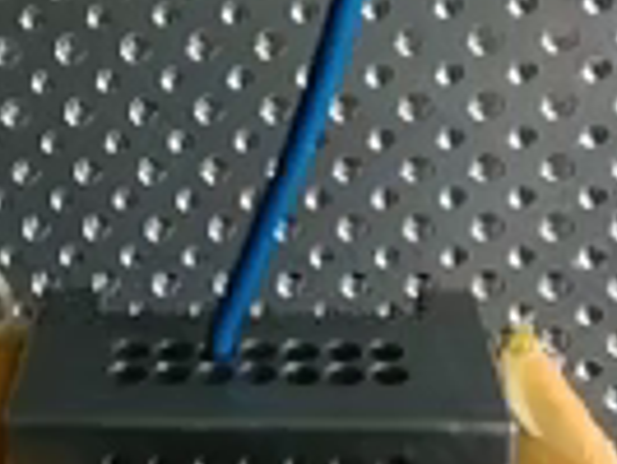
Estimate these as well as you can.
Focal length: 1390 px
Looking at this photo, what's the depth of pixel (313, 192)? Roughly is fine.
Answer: Depth: 42 cm.
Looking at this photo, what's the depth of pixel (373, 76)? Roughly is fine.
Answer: Depth: 40 cm.
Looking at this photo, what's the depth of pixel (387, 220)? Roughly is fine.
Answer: Depth: 42 cm.
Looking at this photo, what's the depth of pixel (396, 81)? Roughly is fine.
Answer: Depth: 40 cm.
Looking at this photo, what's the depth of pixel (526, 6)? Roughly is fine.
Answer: Depth: 39 cm.
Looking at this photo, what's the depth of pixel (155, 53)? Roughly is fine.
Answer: Depth: 40 cm.
